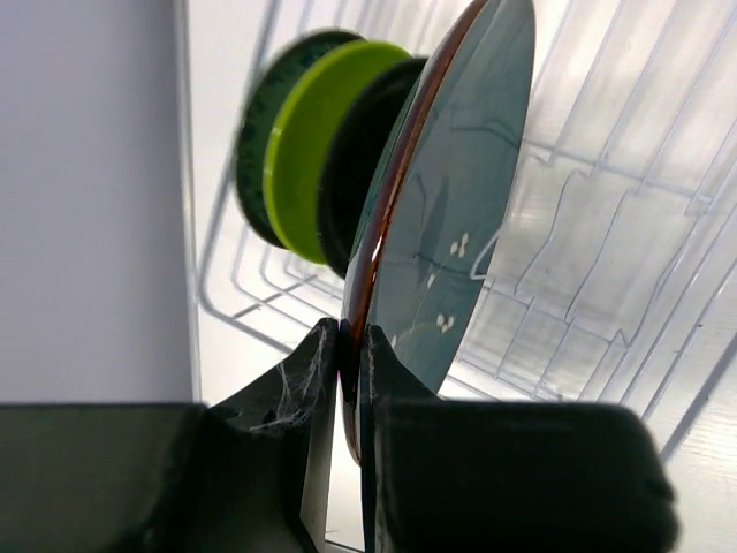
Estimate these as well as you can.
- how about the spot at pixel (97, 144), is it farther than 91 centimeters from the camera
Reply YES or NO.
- NO
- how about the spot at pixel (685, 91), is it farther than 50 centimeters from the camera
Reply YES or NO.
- NO
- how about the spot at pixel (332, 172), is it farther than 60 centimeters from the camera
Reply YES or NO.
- NO
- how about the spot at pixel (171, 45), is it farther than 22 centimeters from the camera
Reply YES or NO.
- YES
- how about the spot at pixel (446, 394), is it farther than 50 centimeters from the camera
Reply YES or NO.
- NO
